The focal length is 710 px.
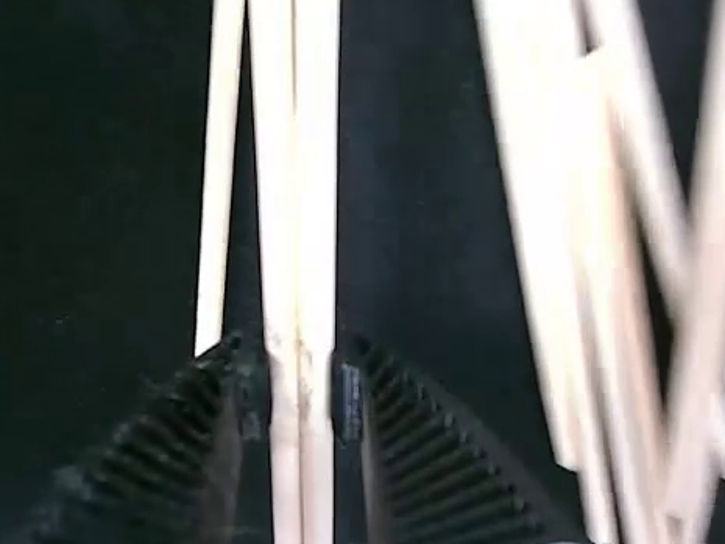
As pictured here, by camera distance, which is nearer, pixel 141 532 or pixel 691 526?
pixel 141 532

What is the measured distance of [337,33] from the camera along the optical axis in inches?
5.38

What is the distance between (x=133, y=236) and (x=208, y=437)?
0.206 feet

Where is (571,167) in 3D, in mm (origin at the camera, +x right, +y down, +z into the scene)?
(45, -23, 154)

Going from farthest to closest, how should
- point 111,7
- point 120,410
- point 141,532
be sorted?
point 120,410 > point 111,7 > point 141,532

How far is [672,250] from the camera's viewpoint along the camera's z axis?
0.163m

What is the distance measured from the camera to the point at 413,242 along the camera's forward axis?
0.517 ft

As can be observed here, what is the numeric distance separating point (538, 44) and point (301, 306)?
7.1 cm

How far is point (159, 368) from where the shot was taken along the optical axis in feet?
0.535

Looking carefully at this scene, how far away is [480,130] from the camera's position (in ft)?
0.491

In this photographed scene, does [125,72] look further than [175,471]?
Yes

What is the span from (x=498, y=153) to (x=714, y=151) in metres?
0.047

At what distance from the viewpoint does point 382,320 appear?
16.3cm

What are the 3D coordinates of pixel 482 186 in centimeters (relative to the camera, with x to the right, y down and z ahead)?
(2.6, -1.9, 15.4)

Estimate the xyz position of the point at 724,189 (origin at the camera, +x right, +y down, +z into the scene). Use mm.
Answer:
(79, -18, 157)

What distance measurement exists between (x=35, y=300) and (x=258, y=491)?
0.221 feet

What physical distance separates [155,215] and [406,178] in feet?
0.179

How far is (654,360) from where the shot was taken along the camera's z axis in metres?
0.173

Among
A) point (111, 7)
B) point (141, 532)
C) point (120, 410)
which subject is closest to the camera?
point (141, 532)

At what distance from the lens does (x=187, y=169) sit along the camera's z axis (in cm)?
14.8

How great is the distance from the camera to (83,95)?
141 mm

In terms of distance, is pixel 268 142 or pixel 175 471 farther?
pixel 268 142

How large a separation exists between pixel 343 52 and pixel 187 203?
1.80 inches
